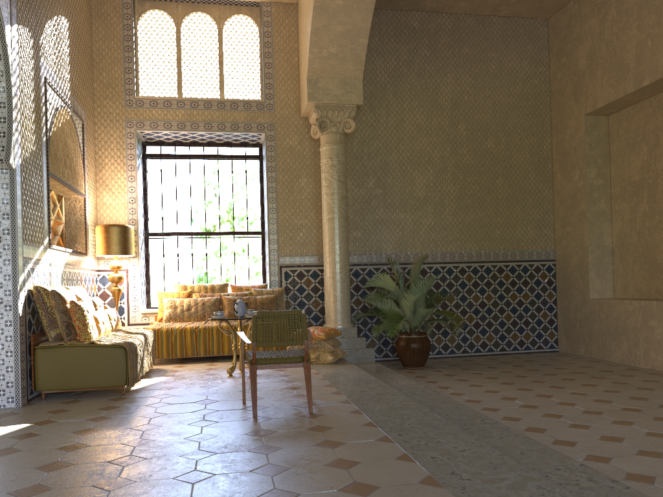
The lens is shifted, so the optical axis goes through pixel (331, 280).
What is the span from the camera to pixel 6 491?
4.33m

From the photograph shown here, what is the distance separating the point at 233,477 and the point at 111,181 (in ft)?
31.6

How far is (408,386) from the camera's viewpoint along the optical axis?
30.3ft

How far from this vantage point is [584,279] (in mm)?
13224

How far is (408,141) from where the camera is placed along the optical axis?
13679 millimetres

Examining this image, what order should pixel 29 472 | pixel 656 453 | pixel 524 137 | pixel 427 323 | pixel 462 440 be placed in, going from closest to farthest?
pixel 29 472 → pixel 462 440 → pixel 656 453 → pixel 427 323 → pixel 524 137

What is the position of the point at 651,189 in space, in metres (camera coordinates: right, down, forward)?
(6.65, -1.89, 11.93)

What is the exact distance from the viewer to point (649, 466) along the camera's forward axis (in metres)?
5.58

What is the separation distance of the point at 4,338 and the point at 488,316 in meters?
10.4

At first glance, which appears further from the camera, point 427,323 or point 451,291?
point 451,291

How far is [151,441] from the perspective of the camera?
5.64 meters

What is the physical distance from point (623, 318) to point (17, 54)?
465 inches

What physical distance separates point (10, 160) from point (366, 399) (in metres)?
5.45

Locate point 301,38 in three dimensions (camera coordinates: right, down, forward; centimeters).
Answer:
(-67, -538, 1273)

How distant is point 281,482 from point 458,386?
247 inches

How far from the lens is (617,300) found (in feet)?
39.8

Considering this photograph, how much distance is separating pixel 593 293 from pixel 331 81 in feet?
24.7

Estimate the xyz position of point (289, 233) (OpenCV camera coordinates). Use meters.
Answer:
(-0.97, -1.07, 13.13)

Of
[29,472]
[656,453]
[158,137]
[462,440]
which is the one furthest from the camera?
[158,137]

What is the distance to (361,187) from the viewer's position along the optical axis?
44.1 feet

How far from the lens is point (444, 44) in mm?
13871

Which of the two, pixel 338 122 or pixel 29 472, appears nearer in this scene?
pixel 29 472

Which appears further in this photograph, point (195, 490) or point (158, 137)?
point (158, 137)
